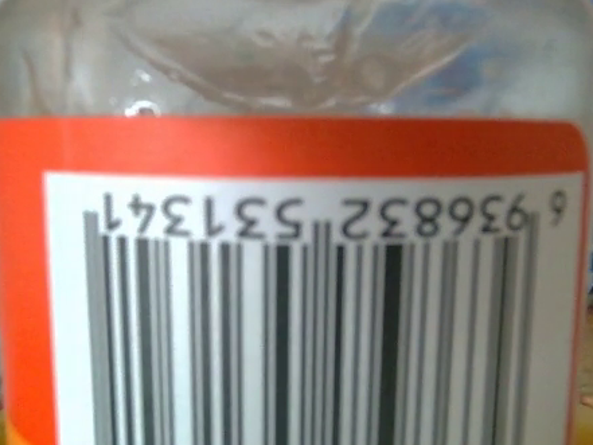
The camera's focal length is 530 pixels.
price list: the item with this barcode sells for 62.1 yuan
does the camera sit more than 9 centimetres from the spot at (515, 278)
No.
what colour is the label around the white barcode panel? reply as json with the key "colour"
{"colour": "orange-red"}
What depth does the camera see the spot at (588, 399) at? A rough figure will do. Spell it out.
Twenty-three centimetres.
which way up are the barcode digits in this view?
the digits are upside down.
How far off is the spot at (312, 265) from whoever took this picture? A rough figure will do. Spell it out.
Five centimetres.
Give me the depth of the orange-label bottle at (289, 287). A rough figure will do. Spell it out.
Five centimetres.
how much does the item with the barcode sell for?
it sells for 62.1 yuan.
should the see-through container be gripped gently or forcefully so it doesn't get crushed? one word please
gently
